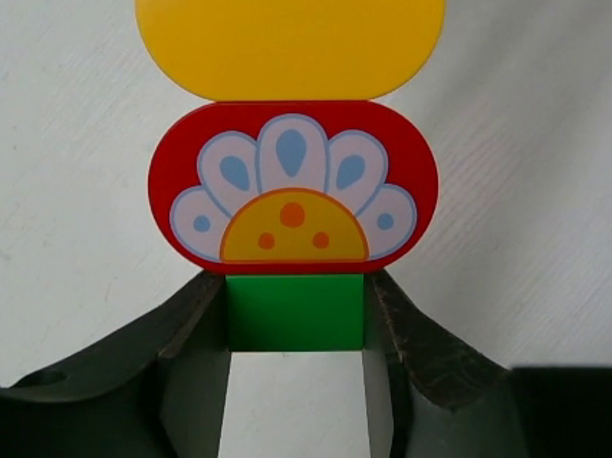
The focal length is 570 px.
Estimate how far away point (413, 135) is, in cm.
12.1
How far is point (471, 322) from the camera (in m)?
0.32
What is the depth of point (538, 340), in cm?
31.0
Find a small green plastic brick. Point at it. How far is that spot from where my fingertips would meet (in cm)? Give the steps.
Where the fingertips would meet: at (297, 277), depth ≈ 14.9 cm
Small green plastic brick: at (279, 312), depth ≈ 13.0 cm
Ahead = object depth − fingertip depth = 13.0 − 14.9 = -1.9 cm
Right of the fingertips ≈ -0.4 cm
Down from the fingertips ≈ 0.6 cm
Total distance = √(ahead² + right² + down²) = √((-1.9)² + (-0.4)² + 0.6²) = 2.0 cm
